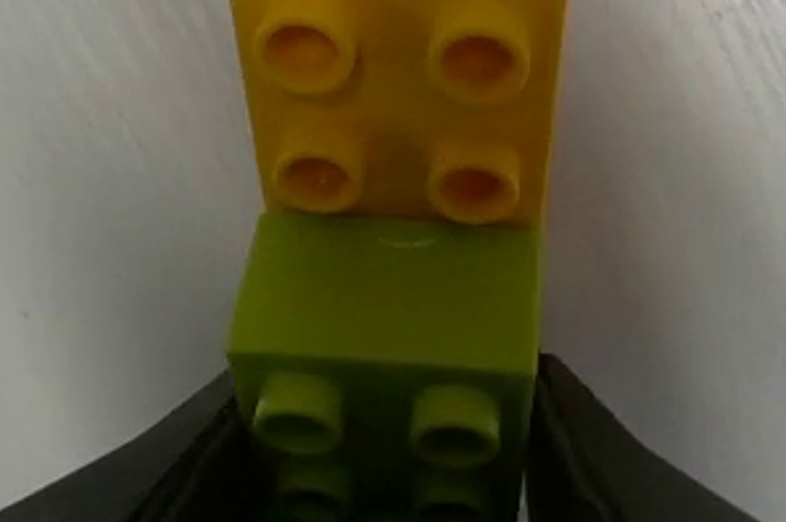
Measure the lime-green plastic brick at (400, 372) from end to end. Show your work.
Physical span ≈ 3.1 cm
Endpoints: (229, 357), (531, 385)
Span in the image = sqrt((531 - 229)^2 + (385 - 357)^2) = 303 px
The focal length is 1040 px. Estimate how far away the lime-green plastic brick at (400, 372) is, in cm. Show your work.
Depth = focal length * physical span / span in the image = 1040 * 3.1 / 303 = 10.6 cm
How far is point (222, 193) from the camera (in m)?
0.15
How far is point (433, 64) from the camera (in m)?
0.09
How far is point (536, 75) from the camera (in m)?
0.10
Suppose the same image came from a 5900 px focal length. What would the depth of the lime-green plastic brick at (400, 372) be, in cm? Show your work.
Depth = focal length * physical span / span in the image = 5900 * 3.1 / 303 = 60.4 cm
